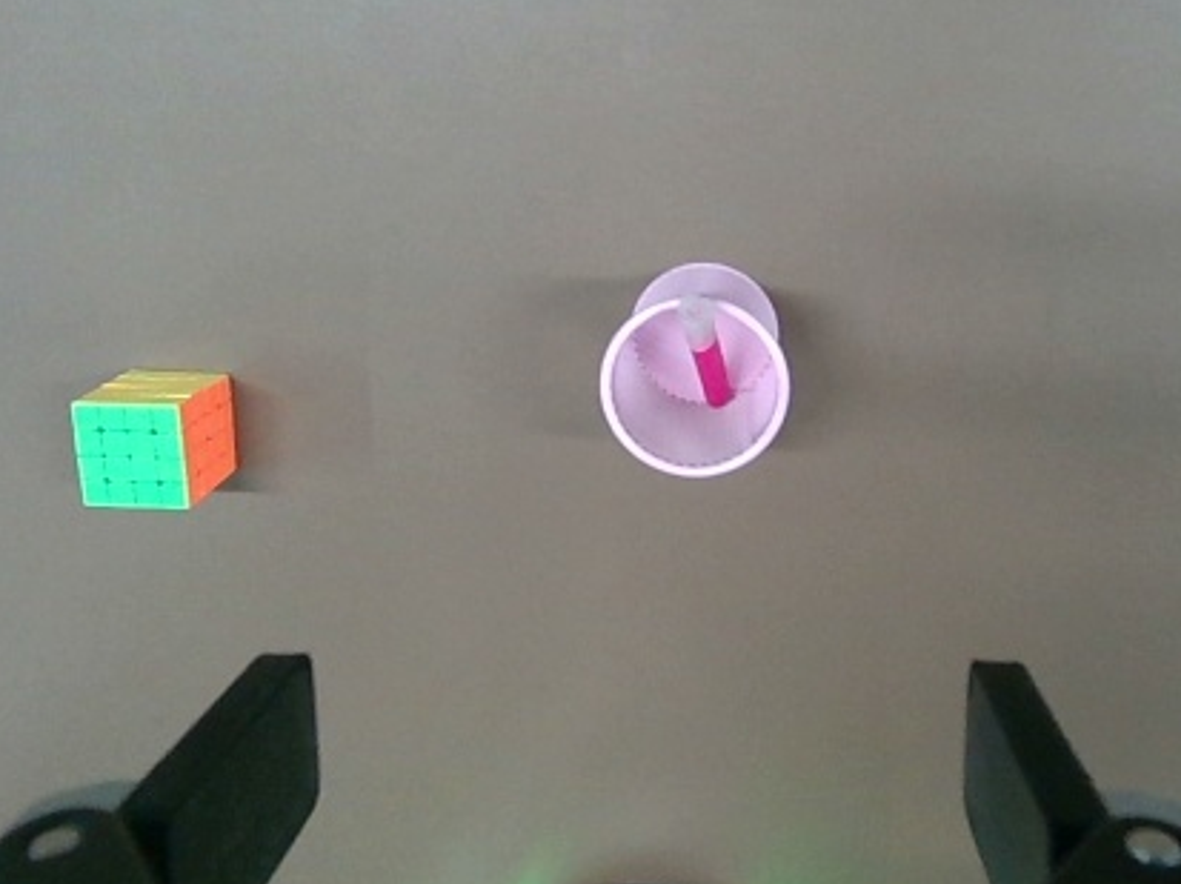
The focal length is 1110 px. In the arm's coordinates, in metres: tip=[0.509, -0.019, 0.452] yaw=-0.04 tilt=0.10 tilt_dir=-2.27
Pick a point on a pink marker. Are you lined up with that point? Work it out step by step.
Pink marker: pixel (693, 310)
Where the gripper would land: (735, 316)
Gap right in the image ≈ -0.018 m
Gap up in the image ≈ 0.003 m
Image right, in the arm's axes = (cos(yaw), sin(yaw)) = (cos(-0.04), sin(-0.04)) = (0.999, -0.040)
Image up, in the arm's axes = (-sin(yaw), cos(yaw)) = (0.040, 0.999)
Move = gap right × image right + gap up × image up = -0.018 × (0.999, -0.040) + 0.003 × (0.040, 0.999) = (-0.018, 0.004) m
Goal = tip + move = (0.509, -0.019) + (-0.018, 0.004) = (0.491, -0.015) m
Distance to move = √((-0.018)² + 0.004²) = 0.018 m
Lined up (within 0.02 m)? 0.018 < 0.02, so yes
